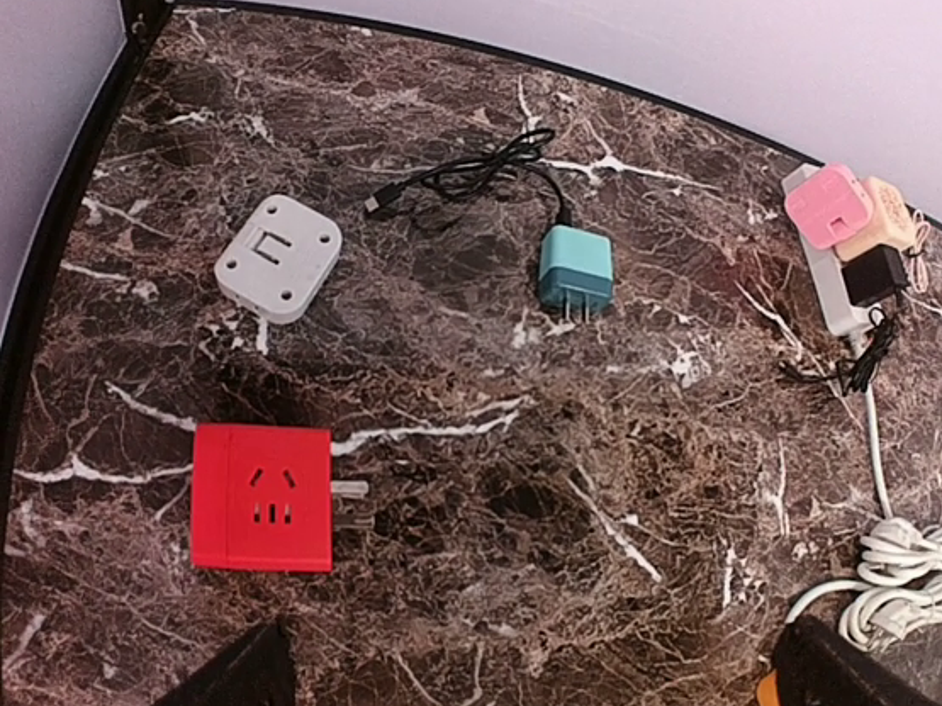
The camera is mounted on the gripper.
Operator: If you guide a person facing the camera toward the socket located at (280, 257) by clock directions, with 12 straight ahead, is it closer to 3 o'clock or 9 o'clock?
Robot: 3 o'clock.
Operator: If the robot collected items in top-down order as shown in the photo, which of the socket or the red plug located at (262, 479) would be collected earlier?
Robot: The socket.
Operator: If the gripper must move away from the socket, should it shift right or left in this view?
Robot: Right.
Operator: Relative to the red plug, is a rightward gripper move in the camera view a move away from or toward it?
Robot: Away from.
